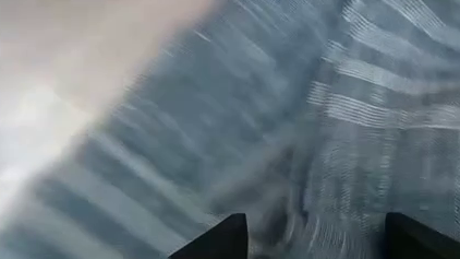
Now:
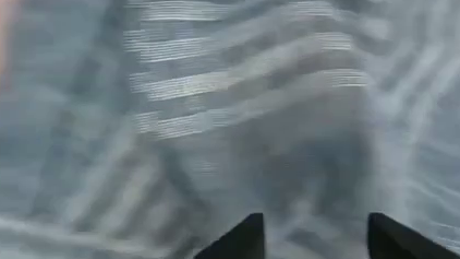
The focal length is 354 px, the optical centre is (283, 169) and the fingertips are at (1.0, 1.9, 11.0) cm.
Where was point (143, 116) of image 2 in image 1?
[317, 85]
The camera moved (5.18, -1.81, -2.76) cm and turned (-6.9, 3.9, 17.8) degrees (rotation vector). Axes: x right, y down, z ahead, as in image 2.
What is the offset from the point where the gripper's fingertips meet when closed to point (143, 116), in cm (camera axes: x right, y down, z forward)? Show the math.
In image 1: (317, 85)
Lens distortion: small
With the camera's turn undone = (317, 85) rotated by (6.9, -3.9, -17.8) degrees = (259, 36)
Parallax in x = 259 − 143 = 116 px
Pixels from centre = 259 − 283 = -24 px
Depth = (focal length × move right − pixels from centre × move ahead) / parallax = (354 × 5.18 − (-24) × (-2.76)) / 116 = (1833.72 − 66.24) / 116 = 1767.48 / 116 = 15.2 cm
Right of the camera = (x − centre x) × depth / focal length = (143 − 283) × 15.2 / 354 = -6.0 cm
Down from the camera = (y − centre y) × depth / focal length = (116 − 169) × 15.2 / 354 = -2.3 cm
Offset = (right, down, depth) − fingertips = (-6.0, -2.3, 15.2) − (1.0, 1.9, 11.0) = (-7.0, -4.2, 4.2) cm
Would closing now pinch that exact spot? no
